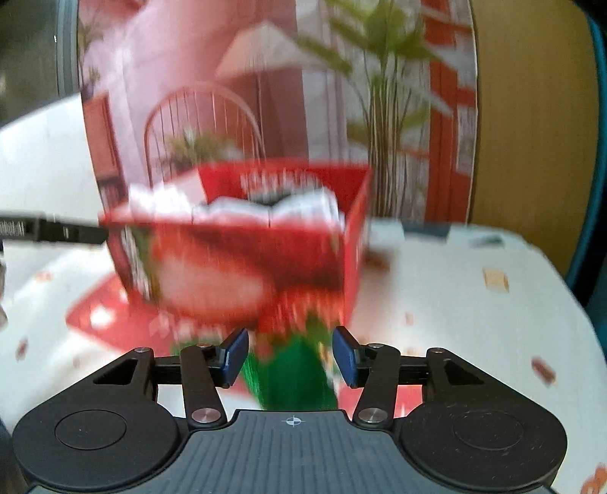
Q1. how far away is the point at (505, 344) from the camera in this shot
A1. About 0.23 m.

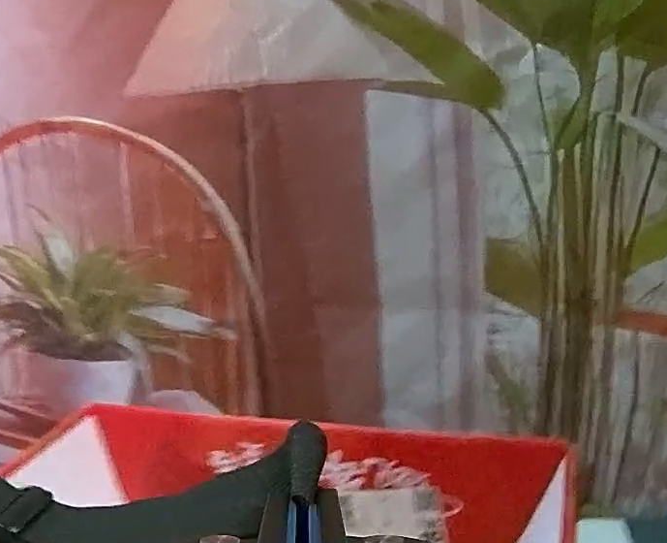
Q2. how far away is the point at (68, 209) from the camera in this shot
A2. About 0.69 m.

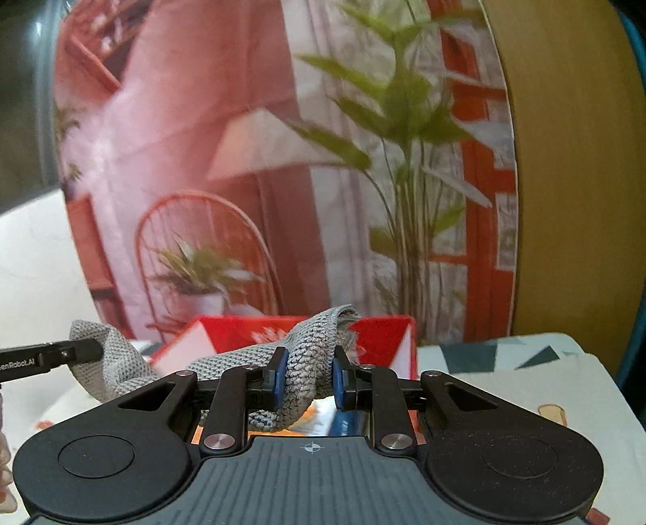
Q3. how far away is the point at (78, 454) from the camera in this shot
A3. About 0.04 m.

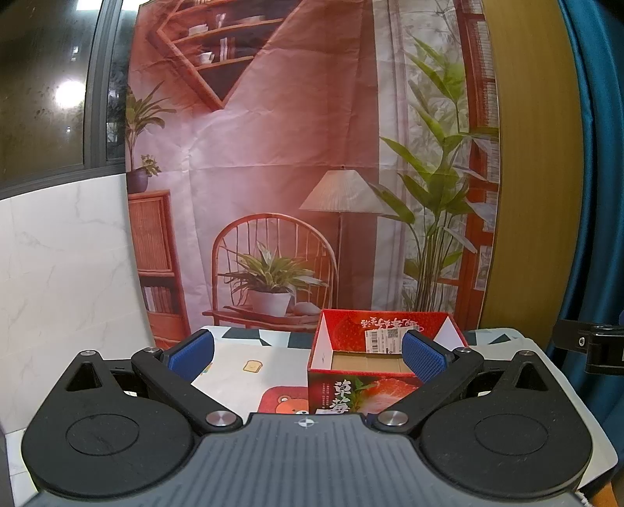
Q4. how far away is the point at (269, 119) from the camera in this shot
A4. About 0.77 m.

